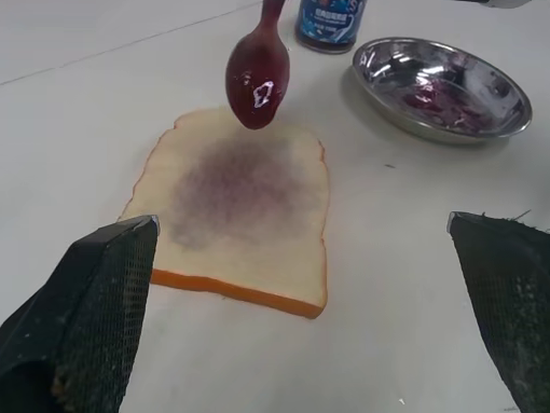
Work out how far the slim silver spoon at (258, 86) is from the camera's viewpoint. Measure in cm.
18.4 cm.

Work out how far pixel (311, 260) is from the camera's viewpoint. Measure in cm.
21.1 cm.

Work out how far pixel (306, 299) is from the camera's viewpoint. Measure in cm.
19.6 cm.

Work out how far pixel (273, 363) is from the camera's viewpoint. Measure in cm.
18.6 cm.

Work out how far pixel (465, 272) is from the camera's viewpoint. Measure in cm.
9.7 cm.

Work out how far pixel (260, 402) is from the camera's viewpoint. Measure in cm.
17.4 cm.

